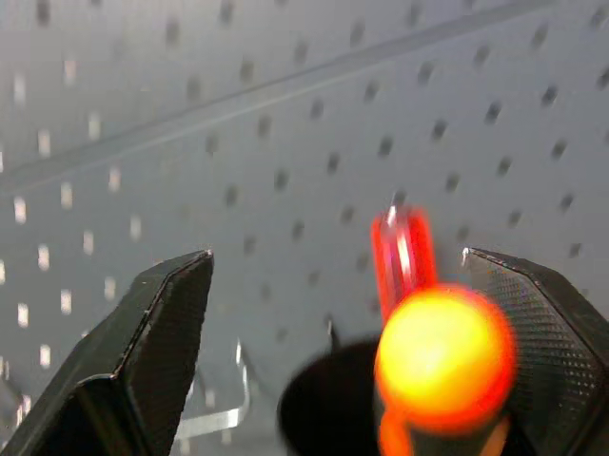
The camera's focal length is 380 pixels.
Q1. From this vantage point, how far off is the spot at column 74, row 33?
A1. 17.1cm.

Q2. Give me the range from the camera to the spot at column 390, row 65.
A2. 17.1cm.

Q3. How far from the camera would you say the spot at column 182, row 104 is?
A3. 17.8cm.

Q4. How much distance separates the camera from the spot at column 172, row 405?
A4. 7.4cm.

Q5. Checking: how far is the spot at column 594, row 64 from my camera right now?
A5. 16.9cm.

